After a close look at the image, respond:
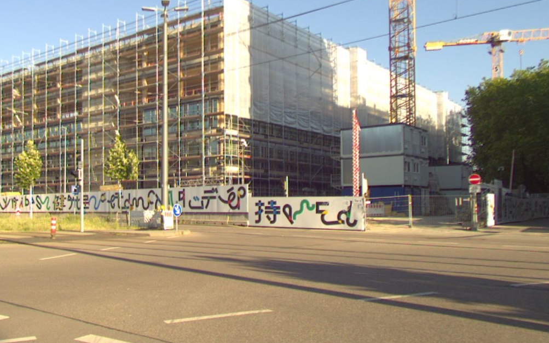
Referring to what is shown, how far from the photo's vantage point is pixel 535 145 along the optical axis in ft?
282

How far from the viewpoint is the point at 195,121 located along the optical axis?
57.1 m

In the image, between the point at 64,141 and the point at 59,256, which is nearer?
the point at 59,256

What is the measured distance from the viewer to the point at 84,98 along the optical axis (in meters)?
65.9

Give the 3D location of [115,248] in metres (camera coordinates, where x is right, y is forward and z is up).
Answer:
(-4.91, 16.33, -2.32)

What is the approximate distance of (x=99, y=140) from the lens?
2526 inches

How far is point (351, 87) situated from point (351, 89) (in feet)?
0.76

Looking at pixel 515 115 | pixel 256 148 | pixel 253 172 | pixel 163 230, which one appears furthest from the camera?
pixel 515 115

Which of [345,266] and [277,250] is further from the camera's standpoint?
[277,250]

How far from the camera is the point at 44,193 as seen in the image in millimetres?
69795

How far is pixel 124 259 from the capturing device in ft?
42.6

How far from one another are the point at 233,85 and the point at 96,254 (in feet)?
134

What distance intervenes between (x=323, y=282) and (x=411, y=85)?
5856 cm

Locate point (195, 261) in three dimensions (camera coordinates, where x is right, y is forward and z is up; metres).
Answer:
(-1.84, 12.57, -2.03)

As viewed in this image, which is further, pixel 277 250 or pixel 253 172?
pixel 253 172

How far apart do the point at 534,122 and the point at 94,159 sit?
6216 cm

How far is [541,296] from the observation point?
831 centimetres

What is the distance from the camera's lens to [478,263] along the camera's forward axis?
42.2ft

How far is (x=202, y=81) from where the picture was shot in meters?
63.1

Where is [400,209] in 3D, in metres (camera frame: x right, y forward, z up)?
(11.29, 53.56, -3.44)

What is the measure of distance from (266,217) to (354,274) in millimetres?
28190

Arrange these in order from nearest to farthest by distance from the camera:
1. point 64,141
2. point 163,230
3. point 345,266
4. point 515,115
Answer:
1. point 345,266
2. point 163,230
3. point 64,141
4. point 515,115

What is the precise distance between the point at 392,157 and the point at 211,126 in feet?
57.3
